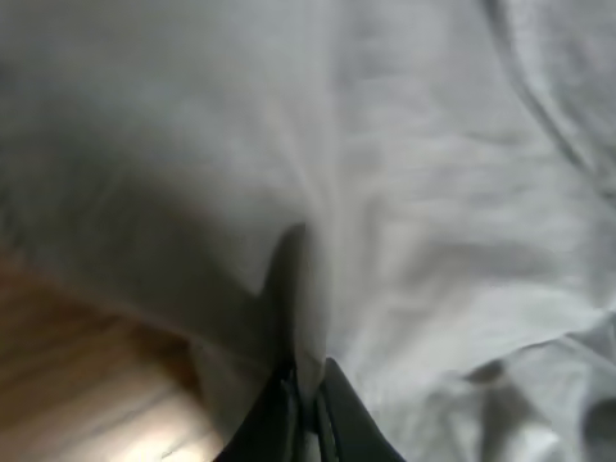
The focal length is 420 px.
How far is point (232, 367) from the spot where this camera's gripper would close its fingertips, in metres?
0.04

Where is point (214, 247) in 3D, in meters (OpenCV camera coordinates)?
(-0.029, 0.005, 0.129)

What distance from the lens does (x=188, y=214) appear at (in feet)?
0.41

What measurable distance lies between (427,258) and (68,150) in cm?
13.0

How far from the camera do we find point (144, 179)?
120 millimetres

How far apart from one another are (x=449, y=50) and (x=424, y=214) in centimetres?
7.5

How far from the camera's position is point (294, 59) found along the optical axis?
14.6cm

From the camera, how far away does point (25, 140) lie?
108 mm

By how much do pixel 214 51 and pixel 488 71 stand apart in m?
0.13

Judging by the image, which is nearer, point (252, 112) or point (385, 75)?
point (252, 112)

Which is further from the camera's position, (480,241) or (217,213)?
(480,241)

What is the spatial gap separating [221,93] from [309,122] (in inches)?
1.29

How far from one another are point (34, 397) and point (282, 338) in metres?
0.07

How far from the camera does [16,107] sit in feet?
0.35

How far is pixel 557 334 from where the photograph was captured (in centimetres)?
19.4

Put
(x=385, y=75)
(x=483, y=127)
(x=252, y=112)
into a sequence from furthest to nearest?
(x=483, y=127), (x=385, y=75), (x=252, y=112)

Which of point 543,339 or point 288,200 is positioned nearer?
point 288,200

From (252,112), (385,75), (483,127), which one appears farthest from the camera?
(483,127)

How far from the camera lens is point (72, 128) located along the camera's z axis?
11.2 cm

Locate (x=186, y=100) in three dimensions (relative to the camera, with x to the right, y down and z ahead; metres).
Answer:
(-0.037, -0.040, 0.127)

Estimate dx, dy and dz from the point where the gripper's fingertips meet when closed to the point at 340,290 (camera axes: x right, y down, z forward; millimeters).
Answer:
(12, -13, 53)

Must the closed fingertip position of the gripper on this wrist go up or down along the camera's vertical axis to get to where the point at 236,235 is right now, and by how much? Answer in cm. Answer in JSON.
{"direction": "up", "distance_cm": 3.2}

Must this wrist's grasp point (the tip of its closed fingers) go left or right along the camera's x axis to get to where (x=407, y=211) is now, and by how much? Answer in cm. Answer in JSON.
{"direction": "right", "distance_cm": 4.0}

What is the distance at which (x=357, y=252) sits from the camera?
0.15 meters

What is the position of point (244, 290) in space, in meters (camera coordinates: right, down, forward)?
(-0.020, 0.019, 0.130)

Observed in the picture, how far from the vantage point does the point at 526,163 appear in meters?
0.20

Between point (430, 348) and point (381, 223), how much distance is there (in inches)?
2.08
